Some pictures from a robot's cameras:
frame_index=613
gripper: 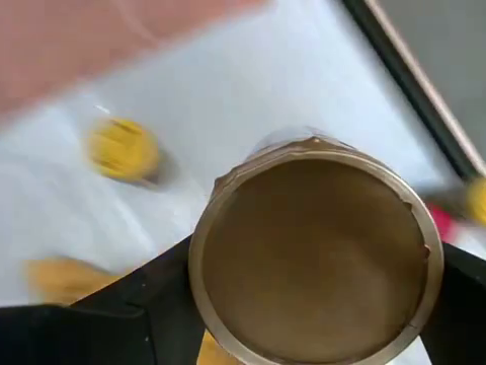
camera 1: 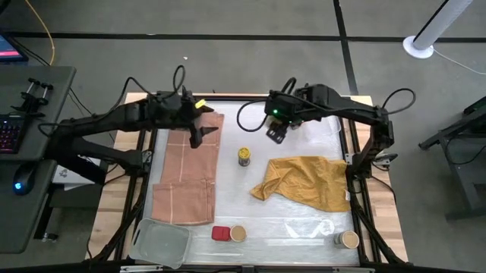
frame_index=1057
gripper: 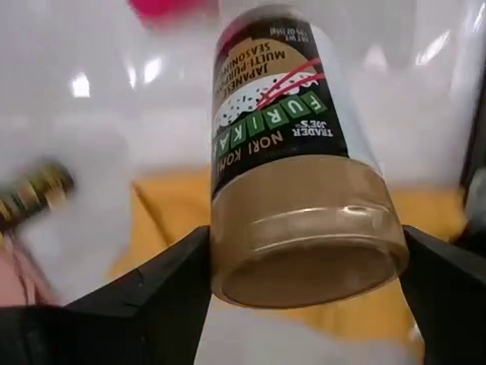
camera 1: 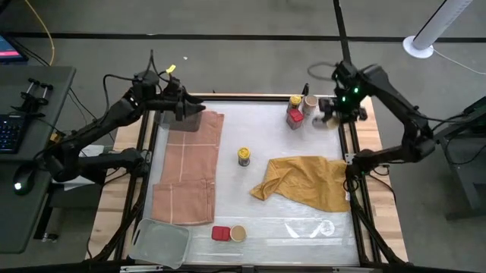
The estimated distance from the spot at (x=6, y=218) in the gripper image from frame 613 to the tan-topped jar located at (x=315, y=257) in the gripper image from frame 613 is 39.6 cm.
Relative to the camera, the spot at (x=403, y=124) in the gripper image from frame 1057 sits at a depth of 26.5 cm.
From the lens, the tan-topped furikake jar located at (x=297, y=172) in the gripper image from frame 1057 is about 8.7 cm away.
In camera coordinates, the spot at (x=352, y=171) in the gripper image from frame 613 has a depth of 7.5 cm.
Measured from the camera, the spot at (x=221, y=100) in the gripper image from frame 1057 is 12.1 cm away.
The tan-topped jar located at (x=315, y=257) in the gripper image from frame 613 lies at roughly 7.9 cm from the camera.
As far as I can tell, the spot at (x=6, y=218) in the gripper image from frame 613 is 37.2 cm from the camera.
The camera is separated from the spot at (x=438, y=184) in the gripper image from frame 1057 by 27.9 cm.
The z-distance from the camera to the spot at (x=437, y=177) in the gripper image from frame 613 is 40.3 cm.
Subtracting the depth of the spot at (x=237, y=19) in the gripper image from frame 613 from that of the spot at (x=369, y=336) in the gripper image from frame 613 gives -33.3 cm.
